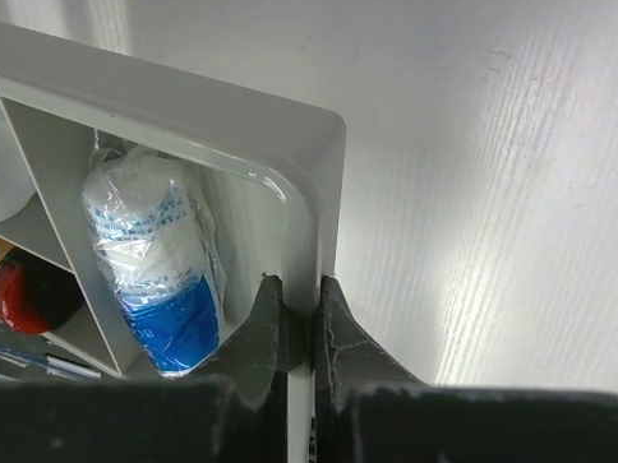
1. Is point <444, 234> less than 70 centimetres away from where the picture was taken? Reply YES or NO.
YES
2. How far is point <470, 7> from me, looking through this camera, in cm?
20.3 centimetres
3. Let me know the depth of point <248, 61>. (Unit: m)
0.250 metres
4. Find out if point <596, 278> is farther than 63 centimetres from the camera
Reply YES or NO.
NO
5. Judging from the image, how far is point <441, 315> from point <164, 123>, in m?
0.244 metres
